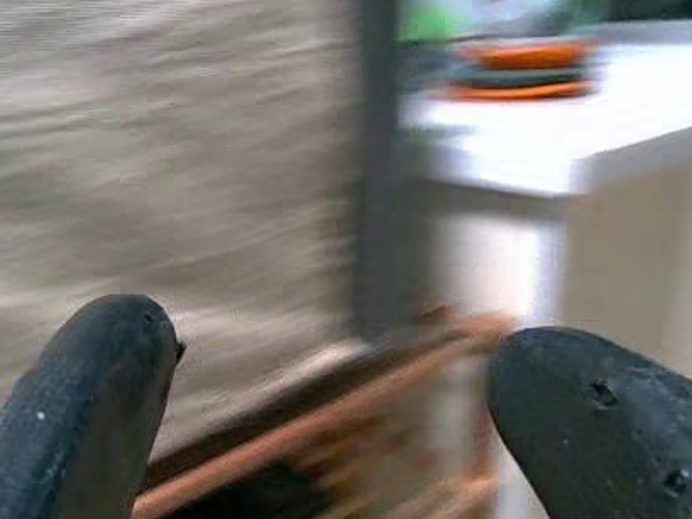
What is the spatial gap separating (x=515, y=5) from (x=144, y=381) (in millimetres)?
878

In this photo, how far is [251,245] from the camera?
41.8 cm

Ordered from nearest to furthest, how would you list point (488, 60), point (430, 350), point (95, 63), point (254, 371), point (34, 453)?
1. point (34, 453)
2. point (95, 63)
3. point (254, 371)
4. point (430, 350)
5. point (488, 60)

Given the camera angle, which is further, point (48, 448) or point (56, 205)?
point (56, 205)

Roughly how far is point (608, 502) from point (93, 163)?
1.037ft

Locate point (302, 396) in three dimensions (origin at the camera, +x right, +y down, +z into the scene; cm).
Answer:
(-3.3, 10.0, 48.8)

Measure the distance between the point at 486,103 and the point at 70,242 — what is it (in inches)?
24.18

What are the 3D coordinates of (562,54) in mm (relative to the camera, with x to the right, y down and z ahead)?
(260, -249, 860)

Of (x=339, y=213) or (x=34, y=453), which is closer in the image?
(x=34, y=453)

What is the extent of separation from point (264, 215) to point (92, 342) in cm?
34.6

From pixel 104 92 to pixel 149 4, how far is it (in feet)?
0.17

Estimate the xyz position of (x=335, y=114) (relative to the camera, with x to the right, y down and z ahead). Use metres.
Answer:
(-0.008, -0.093, 0.437)

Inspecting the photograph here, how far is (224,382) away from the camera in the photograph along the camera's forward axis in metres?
0.43

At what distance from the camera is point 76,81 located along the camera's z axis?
324mm

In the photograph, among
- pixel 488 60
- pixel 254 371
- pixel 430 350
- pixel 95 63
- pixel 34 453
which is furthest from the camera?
pixel 488 60

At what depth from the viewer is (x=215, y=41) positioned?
14.54 inches

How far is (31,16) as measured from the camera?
1.001 ft

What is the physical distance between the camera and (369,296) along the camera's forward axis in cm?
51.0

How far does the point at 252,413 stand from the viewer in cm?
45.5

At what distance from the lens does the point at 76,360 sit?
0.07m

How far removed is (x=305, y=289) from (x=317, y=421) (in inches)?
3.87

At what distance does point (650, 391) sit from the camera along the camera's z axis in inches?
2.88

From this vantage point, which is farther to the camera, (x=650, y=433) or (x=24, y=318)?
(x=24, y=318)
